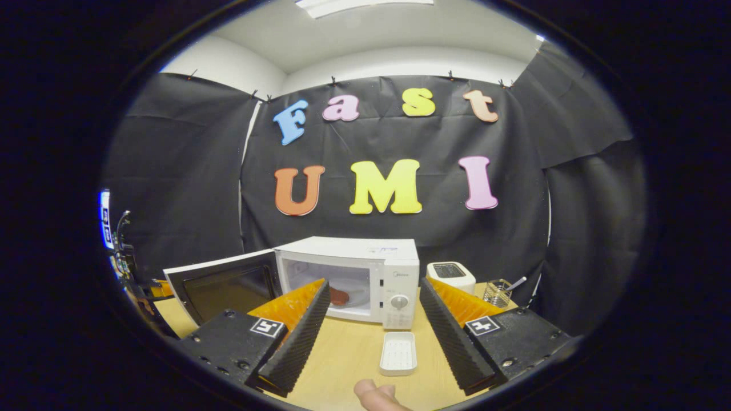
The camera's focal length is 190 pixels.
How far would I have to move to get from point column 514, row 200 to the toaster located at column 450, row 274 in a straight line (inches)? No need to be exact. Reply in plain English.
Straight-line distance, point column 514, row 200 to the toaster located at column 450, row 274: 24in.
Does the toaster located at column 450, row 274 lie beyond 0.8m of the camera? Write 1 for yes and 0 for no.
0
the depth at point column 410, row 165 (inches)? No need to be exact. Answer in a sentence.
Measured from the camera, point column 410, row 165 is 35in away.
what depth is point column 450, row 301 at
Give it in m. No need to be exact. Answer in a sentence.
From the viewpoint of this photo, point column 450, row 301 is 0.10m away.
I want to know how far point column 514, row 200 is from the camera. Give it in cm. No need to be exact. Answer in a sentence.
The estimated depth of point column 514, row 200 from the camera is 72cm.
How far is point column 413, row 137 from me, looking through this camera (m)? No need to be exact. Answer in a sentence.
Point column 413, row 137 is at a depth of 0.88m.
